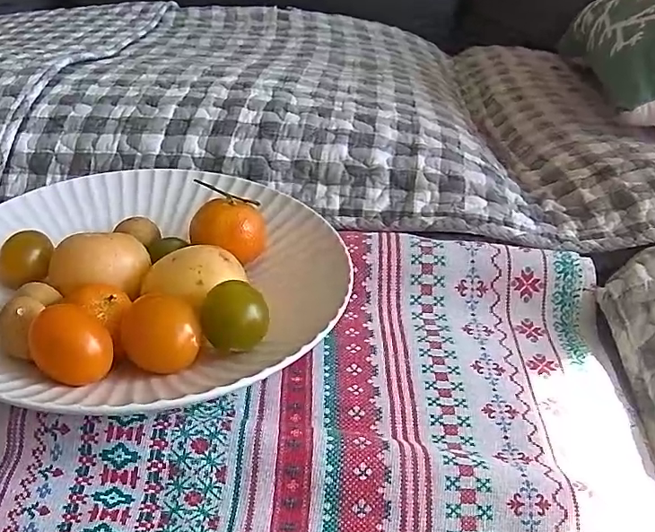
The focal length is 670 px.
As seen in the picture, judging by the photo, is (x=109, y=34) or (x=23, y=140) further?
(x=109, y=34)

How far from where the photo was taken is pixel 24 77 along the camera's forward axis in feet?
1.576

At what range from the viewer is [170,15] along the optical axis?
2.571 ft

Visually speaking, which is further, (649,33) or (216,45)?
(216,45)

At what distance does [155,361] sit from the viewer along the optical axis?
0.262 m

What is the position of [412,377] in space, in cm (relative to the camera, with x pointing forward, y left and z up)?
(30.8, -4.0, -5.0)

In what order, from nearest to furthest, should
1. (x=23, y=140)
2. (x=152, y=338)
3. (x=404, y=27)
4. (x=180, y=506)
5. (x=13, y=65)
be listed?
1. (x=180, y=506)
2. (x=152, y=338)
3. (x=23, y=140)
4. (x=13, y=65)
5. (x=404, y=27)

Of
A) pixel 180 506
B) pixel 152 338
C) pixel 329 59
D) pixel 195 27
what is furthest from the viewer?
pixel 195 27

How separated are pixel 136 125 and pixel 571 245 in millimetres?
291

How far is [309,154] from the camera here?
425mm

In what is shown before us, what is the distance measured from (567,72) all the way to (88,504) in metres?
0.704

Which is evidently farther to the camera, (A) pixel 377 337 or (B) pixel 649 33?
(B) pixel 649 33

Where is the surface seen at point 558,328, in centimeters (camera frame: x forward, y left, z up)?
(35.6, -12.9, -3.0)

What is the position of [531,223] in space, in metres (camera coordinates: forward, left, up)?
(0.397, -0.125, 0.029)

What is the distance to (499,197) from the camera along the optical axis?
40.6cm

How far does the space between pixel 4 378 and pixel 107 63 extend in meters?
0.395

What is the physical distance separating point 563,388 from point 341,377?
0.113 m

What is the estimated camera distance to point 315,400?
0.949 ft

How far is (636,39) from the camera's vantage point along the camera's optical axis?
1.552 feet

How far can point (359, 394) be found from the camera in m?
0.294

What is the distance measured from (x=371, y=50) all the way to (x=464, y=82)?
13.1cm

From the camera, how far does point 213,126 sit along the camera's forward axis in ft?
1.448

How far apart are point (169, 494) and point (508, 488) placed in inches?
5.24
